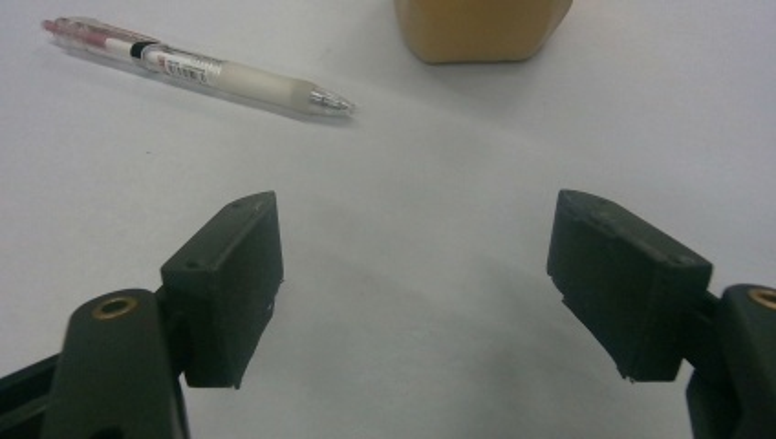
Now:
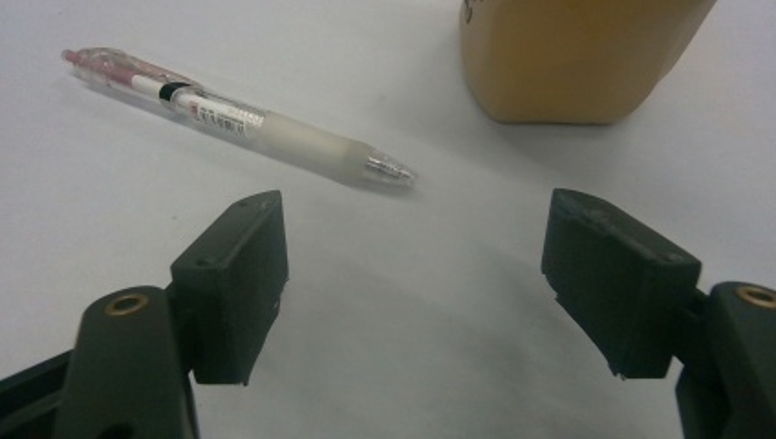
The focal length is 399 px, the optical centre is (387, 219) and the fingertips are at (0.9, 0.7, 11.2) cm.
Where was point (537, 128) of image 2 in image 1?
[461, 68]
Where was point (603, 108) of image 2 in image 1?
[511, 44]
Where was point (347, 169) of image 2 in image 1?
[295, 105]
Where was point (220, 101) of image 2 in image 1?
[184, 55]
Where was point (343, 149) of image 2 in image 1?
[289, 88]
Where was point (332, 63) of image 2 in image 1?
[283, 24]
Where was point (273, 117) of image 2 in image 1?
[229, 66]
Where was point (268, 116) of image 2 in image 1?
[225, 65]
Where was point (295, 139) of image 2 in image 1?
[249, 82]
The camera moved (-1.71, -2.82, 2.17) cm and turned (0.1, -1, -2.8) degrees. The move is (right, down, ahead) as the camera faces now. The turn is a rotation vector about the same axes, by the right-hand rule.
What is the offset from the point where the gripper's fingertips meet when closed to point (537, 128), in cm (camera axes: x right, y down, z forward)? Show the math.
Match in image 1: (461, 68)
Lens distortion: small
Corrected for the turn = (461, 68) rotated by (-0.1, 1, 2.8) degrees = (475, 72)
Parallax in x = 475 - 537 = -62 px
Pixels from centre = 475 - 387 = 88 px
Depth = (focal length · move right - pixels from centre · move ahead) / parallax = (399 · (-1.71) - 88 · 2.17) / (-62) = (-682.29 - 190.96) / (-62) = -873.25 / (-62) = 14.1 cm
Right of the camera = (x - centre x) · depth / focal length = (537 - 387) · 14.1 / 399 = 5.3 cm
Down from the camera = (y - centre y) · depth / focal length = (128 - 219) · 14.1 / 399 = -3.2 cm
Offset = (right, down, depth) - fingertips = (5.3, -3.2, 14.1) - (0.9, 0.7, 11.2) = (4.4, -3.9, 2.9) cm
Is that point where the fingertips would close? no
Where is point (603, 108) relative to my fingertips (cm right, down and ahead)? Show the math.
Match in image 1: (511, 44)
Lens distortion: small
Corrected for the turn = (511, 44) rotated by (-0.1, 1, 2.8) degrees = (527, 50)
Parallax in x = 527 - 603 = -76 px
Pixels from centre = 527 - 387 = 140 px
Depth = (focal length · move right - pixels from centre · move ahead) / parallax = (399 · (-1.71) - 140 · 2.17) / (-76) = (-682.29 - 303.8) / (-76) = -986.09 / (-76) = 13.0 cm
Right of the camera = (x - centre x) · depth / focal length = (603 - 387) · 13.0 / 399 = 7.0 cm
Down from the camera = (y - centre y) · depth / focal length = (108 - 219) · 13.0 / 399 = -3.6 cm
Offset = (right, down, depth) - fingertips = (7.0, -3.6, 13.0) - (0.9, 0.7, 11.2) = (6.1, -4.3, 1.8) cm
Is that point where the fingertips would close? no
